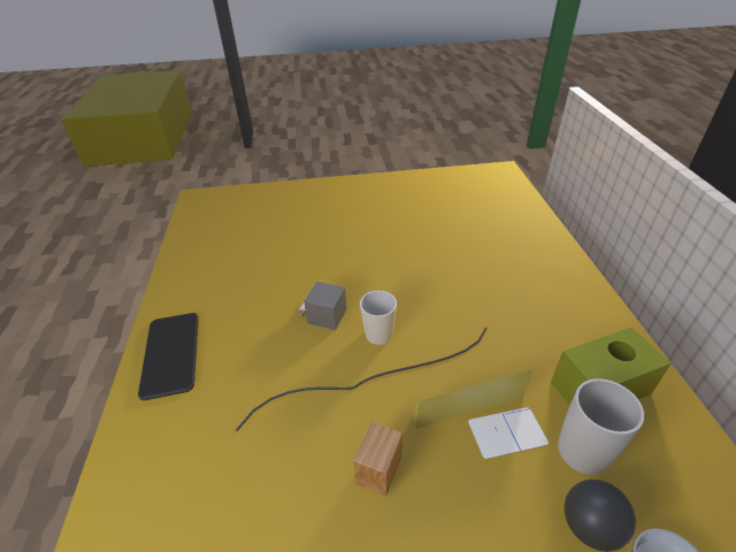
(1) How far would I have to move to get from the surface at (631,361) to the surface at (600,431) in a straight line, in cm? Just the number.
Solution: 14.5
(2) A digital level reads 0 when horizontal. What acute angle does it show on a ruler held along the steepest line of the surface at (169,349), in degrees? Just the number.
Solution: 0
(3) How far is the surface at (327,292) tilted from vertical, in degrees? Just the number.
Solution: 90
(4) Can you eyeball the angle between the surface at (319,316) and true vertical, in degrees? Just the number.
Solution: 0
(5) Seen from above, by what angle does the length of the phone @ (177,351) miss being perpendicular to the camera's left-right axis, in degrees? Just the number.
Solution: 12
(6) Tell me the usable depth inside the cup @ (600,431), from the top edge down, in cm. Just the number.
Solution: 9.7
